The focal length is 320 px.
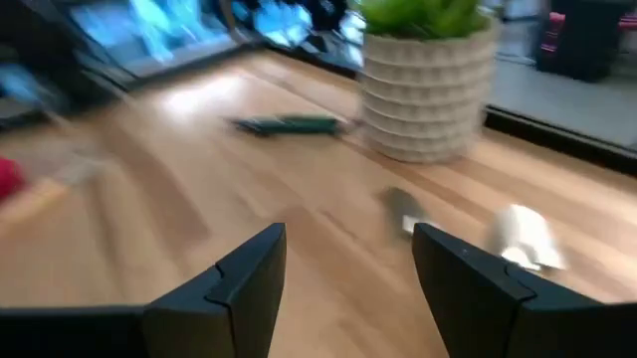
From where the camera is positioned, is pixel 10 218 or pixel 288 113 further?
pixel 288 113

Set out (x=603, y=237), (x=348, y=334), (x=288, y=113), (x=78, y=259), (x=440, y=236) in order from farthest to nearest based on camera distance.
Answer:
(x=288, y=113) → (x=78, y=259) → (x=603, y=237) → (x=348, y=334) → (x=440, y=236)

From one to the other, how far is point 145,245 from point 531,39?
10.396ft

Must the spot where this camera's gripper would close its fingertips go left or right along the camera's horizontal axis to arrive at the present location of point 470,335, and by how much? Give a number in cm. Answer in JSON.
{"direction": "right", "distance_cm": 2.3}

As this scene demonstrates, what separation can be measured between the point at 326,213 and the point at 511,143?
228 millimetres

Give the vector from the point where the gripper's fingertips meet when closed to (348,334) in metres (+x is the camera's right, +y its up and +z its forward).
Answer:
(0.006, -0.088, 0.109)

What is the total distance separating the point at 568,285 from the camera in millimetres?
225

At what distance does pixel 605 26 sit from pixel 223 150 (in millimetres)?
2755

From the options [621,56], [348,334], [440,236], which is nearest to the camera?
[440,236]

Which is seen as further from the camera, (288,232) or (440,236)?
(288,232)

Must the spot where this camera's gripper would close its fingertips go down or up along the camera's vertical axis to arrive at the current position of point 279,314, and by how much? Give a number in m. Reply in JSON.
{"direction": "down", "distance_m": 0.081}

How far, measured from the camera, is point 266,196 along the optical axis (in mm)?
339

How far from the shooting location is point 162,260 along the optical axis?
28.4 cm

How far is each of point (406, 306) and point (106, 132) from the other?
50.3 cm

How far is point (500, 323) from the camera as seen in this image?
6.2cm

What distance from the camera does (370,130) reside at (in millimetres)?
373

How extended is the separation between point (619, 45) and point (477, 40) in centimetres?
271.5

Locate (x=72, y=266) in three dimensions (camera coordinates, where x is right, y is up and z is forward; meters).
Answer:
(-0.229, -0.079, 0.288)

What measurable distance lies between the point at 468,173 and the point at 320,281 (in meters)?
0.19

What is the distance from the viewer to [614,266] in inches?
9.15

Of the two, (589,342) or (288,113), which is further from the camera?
(288,113)

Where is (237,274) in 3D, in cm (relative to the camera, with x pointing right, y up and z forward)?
(-1.8, -2.0, 6.8)

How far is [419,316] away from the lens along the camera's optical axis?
0.22 meters

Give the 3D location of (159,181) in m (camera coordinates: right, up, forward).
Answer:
(-0.194, -0.003, 0.376)

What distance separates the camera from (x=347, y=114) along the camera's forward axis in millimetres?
460

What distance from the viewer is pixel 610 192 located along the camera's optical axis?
28.9cm

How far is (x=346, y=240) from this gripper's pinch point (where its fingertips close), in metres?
0.18
